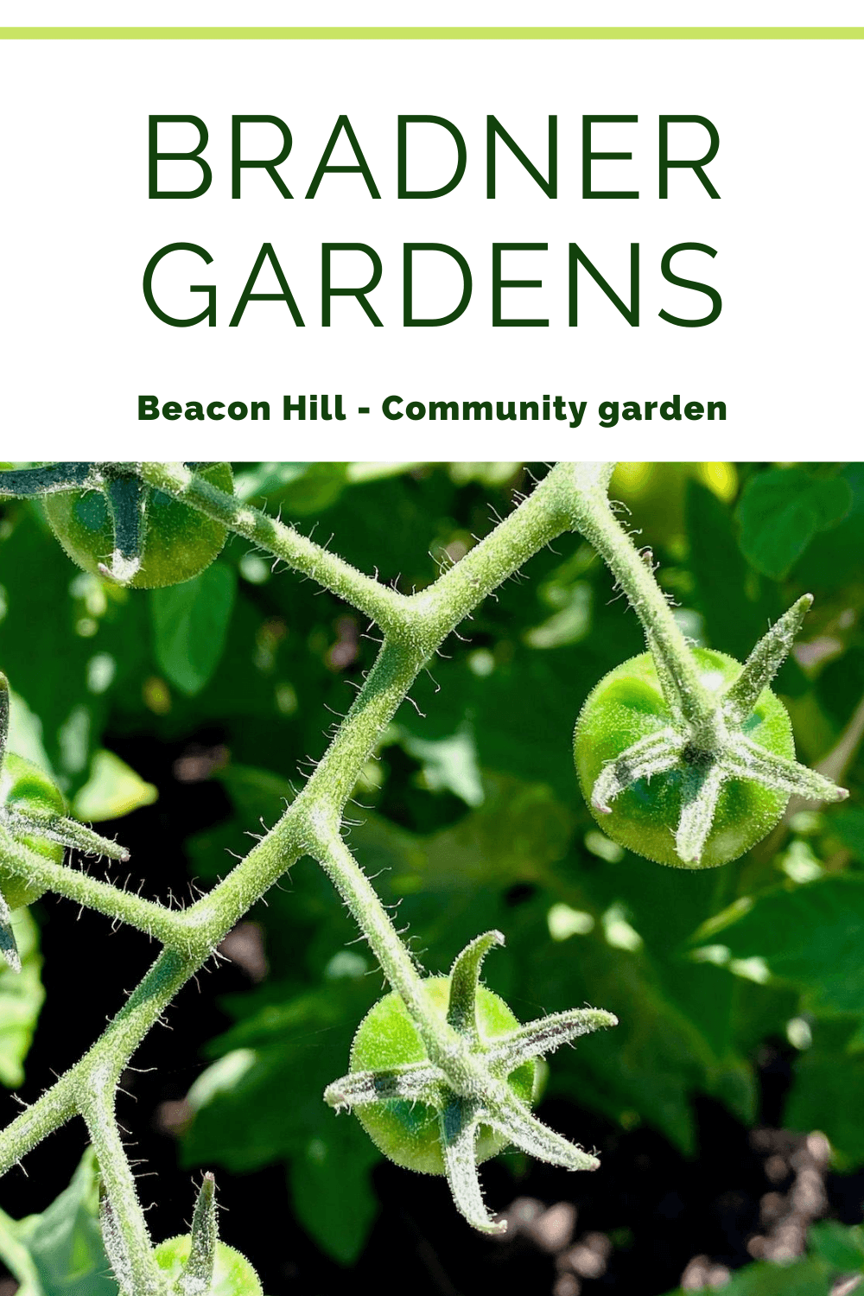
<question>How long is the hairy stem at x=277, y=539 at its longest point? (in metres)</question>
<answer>Approximately 0.021 m</answer>
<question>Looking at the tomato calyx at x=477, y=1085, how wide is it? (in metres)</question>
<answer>Approximately 0.018 m</answer>
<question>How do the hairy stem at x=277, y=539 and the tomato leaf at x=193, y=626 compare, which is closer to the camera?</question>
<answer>The hairy stem</answer>
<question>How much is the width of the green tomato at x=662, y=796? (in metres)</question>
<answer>Approximately 0.015 m</answer>
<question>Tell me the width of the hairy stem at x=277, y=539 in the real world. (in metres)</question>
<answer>Approximately 0.002 m</answer>
